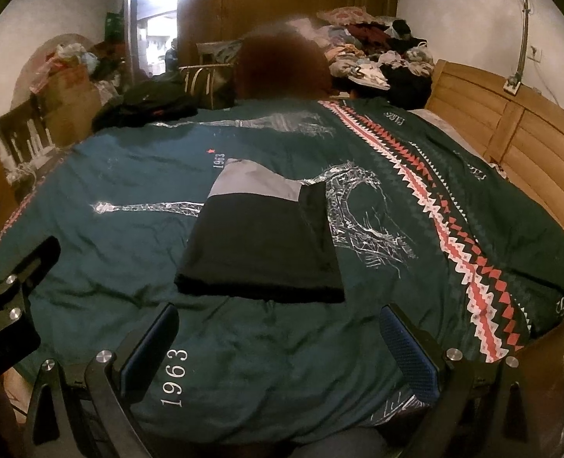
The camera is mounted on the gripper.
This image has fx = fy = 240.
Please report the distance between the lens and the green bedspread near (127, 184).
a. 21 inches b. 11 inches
a
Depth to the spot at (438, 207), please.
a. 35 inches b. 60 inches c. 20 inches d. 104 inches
c
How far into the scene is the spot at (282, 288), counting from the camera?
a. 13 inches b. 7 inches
a
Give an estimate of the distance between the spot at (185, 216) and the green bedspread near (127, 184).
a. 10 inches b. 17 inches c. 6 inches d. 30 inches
a
